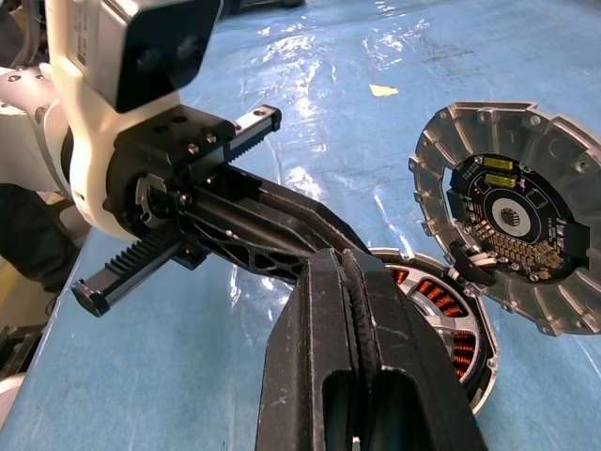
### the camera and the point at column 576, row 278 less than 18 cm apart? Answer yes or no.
Yes.

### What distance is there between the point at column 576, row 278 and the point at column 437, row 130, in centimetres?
~6.7 cm

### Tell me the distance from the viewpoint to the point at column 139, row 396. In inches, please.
The camera is 7.8 in from the point at column 139, row 396.

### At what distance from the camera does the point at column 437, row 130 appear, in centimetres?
The depth is 13.6 cm.

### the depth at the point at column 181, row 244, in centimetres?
Somewhere near 14.4 cm.

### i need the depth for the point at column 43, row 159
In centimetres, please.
About 16.4 cm from the camera.

